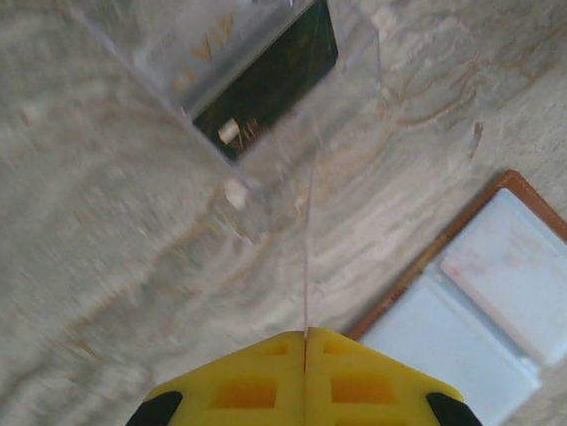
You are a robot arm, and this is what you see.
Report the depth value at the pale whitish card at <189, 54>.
18.9cm
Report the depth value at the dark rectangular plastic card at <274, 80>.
20.5cm
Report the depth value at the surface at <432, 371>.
22.9cm
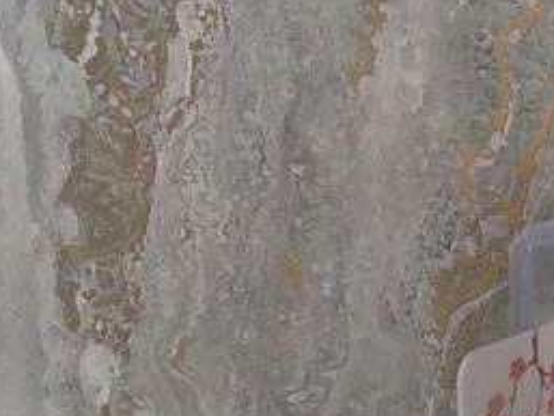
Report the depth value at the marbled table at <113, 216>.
21.7cm
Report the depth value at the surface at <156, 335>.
21.6cm
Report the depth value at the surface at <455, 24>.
17.1cm
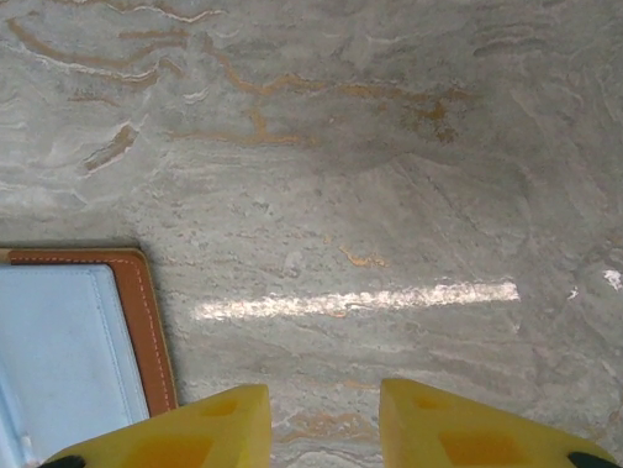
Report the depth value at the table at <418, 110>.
13.1cm
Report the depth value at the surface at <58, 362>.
18.3cm
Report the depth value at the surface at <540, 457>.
6.3cm
